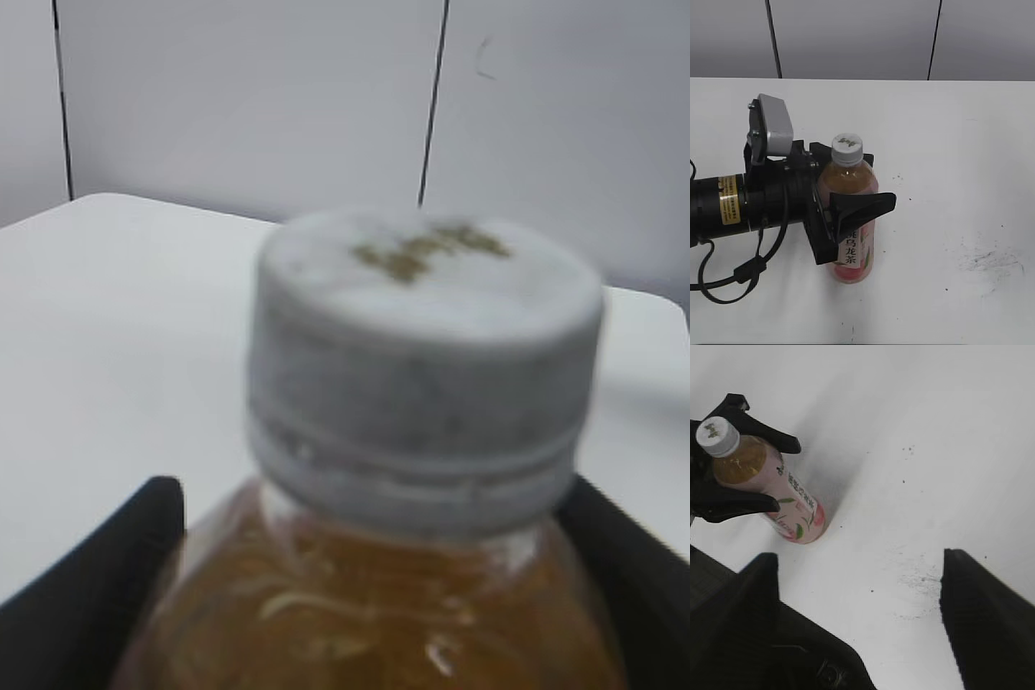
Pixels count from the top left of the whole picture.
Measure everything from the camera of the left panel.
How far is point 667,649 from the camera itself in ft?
0.25

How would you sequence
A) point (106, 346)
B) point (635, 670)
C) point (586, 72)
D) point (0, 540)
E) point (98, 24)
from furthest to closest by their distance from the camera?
1. point (98, 24)
2. point (586, 72)
3. point (106, 346)
4. point (0, 540)
5. point (635, 670)

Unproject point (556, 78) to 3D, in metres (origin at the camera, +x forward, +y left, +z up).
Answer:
(0.535, -0.162, 0.203)

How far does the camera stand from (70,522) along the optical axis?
0.979 ft

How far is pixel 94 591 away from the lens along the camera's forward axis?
0.280 ft

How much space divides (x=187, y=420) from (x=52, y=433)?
2.53 inches

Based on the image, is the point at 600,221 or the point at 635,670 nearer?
the point at 635,670

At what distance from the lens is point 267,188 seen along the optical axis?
0.65 m

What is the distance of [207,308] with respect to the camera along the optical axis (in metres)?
0.49

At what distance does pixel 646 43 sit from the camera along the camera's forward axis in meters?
0.51

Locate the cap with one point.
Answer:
(428,361)

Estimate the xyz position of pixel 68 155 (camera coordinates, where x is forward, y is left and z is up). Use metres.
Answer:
(0.708, 0.277, 0.189)

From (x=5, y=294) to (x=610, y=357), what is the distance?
40.3 centimetres

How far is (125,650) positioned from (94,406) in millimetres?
298

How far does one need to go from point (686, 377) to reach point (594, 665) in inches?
15.14

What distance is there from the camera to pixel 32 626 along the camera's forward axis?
0.08 meters

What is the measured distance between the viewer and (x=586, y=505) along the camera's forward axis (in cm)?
10.4

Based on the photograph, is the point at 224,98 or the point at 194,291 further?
the point at 224,98
